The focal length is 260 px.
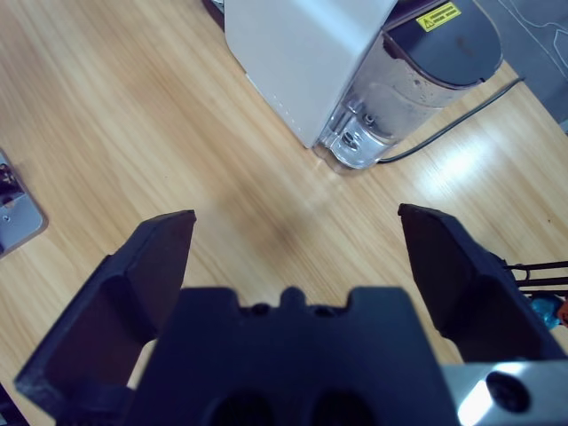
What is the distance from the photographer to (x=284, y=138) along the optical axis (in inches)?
12.93

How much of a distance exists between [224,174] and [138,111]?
12.0cm

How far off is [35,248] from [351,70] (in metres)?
0.328

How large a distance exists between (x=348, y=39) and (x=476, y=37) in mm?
96

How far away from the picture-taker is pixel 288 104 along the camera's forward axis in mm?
299

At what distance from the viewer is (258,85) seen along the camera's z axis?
0.325m

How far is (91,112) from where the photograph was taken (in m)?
0.286

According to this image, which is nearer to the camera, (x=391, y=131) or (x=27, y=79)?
(x=391, y=131)

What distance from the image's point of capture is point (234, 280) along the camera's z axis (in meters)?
0.279

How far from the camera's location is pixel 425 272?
0.098 m

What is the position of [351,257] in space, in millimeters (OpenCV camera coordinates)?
(71, 39, 313)

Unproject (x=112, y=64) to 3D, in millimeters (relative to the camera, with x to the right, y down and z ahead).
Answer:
(-209, -187, 302)

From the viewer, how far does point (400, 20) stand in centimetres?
17.9

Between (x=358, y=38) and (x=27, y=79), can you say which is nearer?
(x=358, y=38)

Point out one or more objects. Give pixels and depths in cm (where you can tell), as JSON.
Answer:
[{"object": "coffee machine", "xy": [302, 53], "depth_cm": 23.5}, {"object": "cable", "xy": [453, 124]}]

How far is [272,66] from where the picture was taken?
0.282 m

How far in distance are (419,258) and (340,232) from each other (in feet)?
0.703

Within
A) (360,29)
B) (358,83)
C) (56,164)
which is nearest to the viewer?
(360,29)
